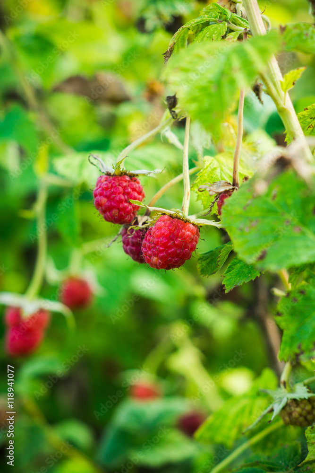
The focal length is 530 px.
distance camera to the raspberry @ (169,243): 6.2 inches
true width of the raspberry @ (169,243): 0.7 inches
